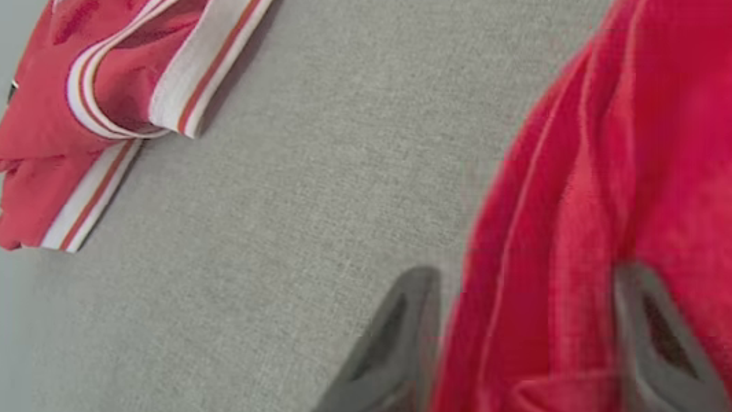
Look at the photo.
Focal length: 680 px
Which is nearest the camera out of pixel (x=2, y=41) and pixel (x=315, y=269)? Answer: Pixel (x=315, y=269)
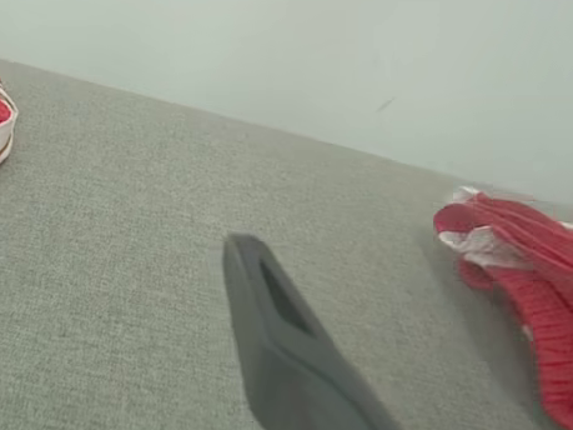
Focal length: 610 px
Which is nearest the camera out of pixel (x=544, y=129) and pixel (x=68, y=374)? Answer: Pixel (x=68, y=374)
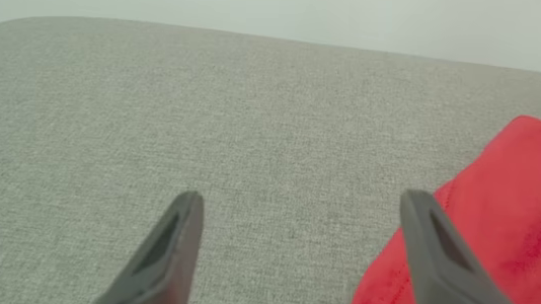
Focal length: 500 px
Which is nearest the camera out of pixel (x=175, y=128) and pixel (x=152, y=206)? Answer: Pixel (x=152, y=206)
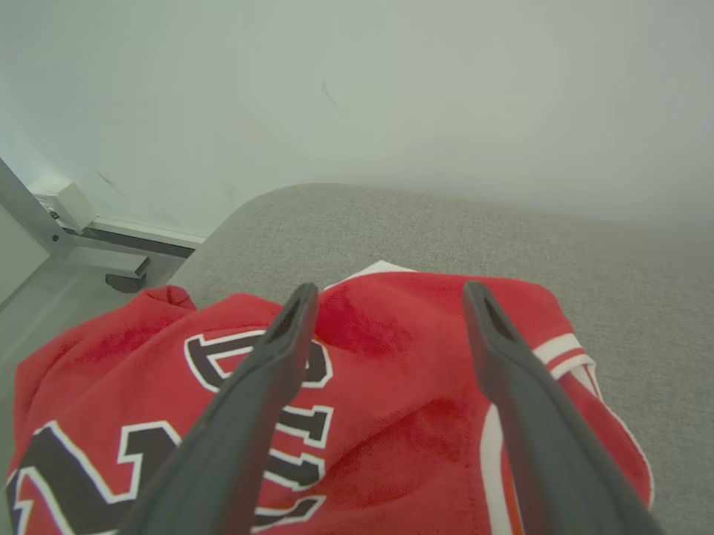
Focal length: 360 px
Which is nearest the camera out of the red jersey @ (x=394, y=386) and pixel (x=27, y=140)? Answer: The red jersey @ (x=394, y=386)
